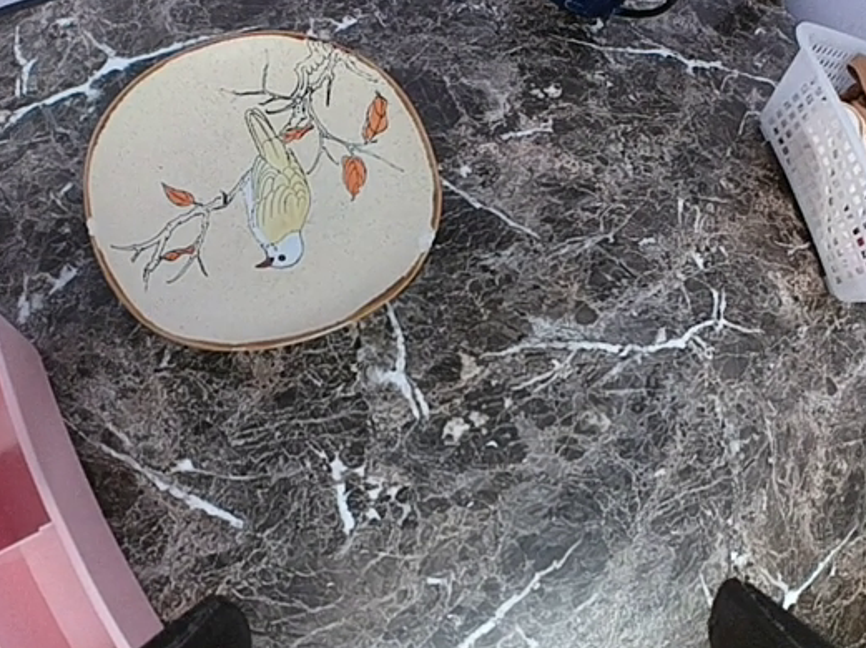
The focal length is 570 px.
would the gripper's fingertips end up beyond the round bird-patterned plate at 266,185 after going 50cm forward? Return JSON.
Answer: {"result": true}
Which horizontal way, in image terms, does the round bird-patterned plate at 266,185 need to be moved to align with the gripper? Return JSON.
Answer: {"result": "right"}
